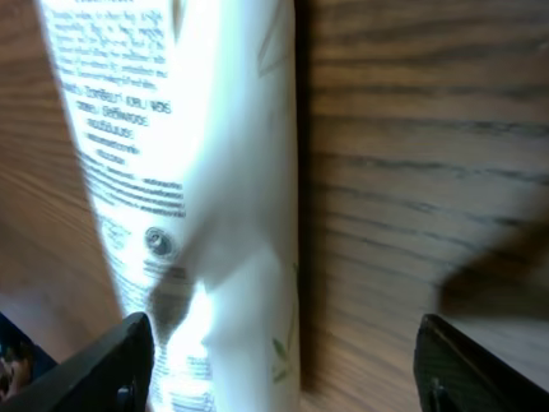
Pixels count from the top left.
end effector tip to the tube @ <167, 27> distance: 0.07 m
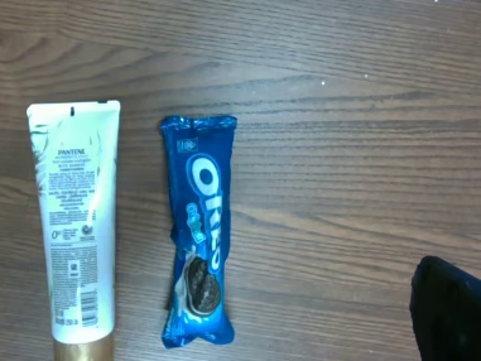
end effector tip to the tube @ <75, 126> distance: 0.26 m
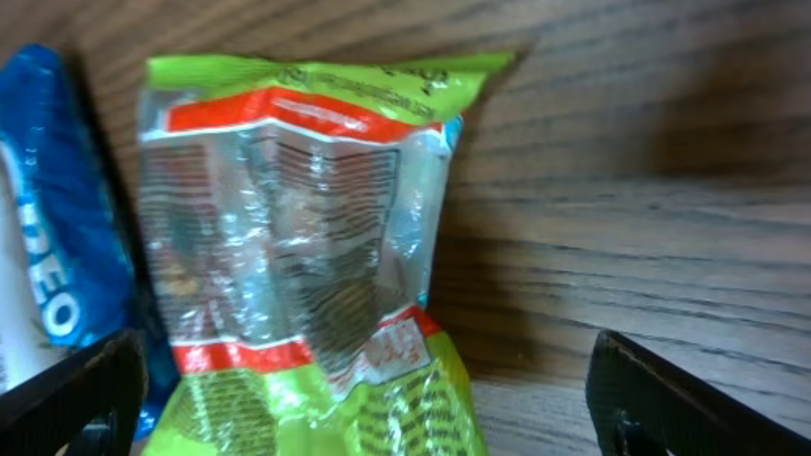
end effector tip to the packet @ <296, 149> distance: 0.05 m
